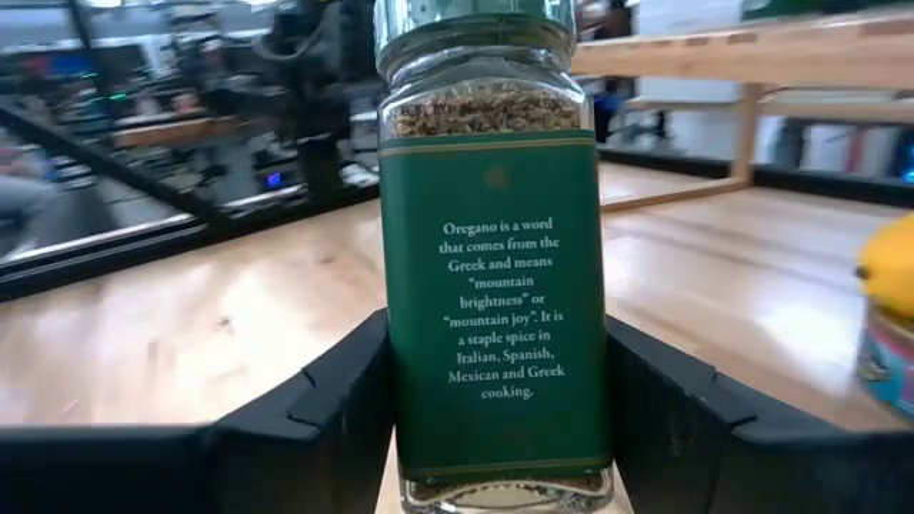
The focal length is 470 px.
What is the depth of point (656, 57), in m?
0.23
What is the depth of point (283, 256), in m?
0.48
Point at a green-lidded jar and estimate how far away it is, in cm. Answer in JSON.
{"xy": [493, 259], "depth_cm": 8.5}
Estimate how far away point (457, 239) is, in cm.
8.5
